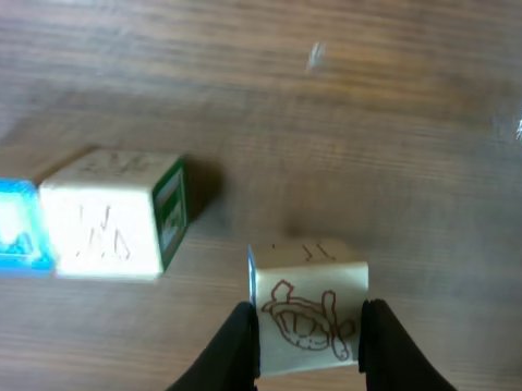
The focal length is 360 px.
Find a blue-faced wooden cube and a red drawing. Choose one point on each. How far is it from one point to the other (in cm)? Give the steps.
Blue-faced wooden cube: at (7, 245), depth ≈ 10.1 cm
Red drawing: at (304, 317), depth ≈ 9.4 cm
Gap in the image plane ≈ 8.8 cm
Depth gap = 10.1 - 9.4 = 0.7 cm
Total distance = sqrt(gap in the image plane^2 + depth gap^2) = sqrt(8.8^2 + 0.7^2) = 8.8 cm
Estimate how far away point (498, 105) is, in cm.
11.5
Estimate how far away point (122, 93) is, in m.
0.112
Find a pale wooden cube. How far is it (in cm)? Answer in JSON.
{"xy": [112, 196], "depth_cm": 9.5}
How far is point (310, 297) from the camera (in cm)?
9.3
